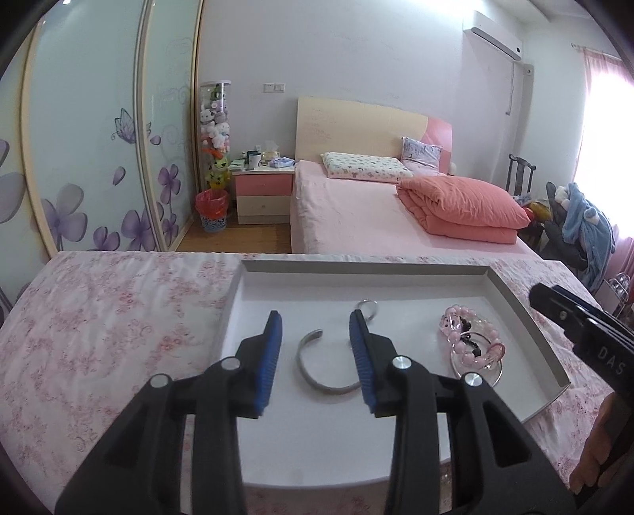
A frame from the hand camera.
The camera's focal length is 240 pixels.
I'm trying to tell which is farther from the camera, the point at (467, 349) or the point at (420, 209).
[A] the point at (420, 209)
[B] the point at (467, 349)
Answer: A
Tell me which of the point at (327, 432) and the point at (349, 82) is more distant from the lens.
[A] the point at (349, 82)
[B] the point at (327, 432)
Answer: A
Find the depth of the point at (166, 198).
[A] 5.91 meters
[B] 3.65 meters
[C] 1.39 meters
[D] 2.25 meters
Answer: C
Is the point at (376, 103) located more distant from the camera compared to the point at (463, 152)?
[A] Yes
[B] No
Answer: B
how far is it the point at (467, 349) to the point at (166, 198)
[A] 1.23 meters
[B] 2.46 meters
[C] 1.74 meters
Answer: C
